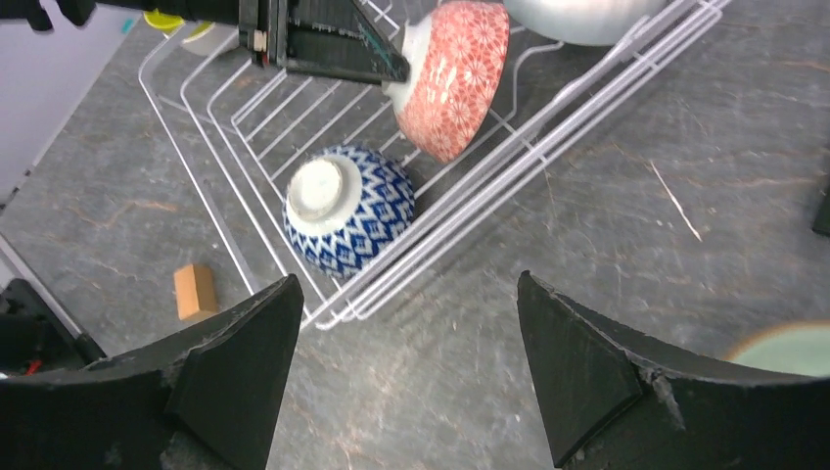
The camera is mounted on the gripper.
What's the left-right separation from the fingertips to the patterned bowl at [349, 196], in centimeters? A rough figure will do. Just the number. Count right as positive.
-5
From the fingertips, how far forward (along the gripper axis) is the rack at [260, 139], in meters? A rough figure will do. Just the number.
0.29
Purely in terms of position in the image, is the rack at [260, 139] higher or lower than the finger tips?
higher
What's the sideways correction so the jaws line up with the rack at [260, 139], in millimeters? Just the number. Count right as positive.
-165
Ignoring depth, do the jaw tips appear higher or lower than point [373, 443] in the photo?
higher
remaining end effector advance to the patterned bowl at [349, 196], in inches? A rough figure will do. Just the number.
5
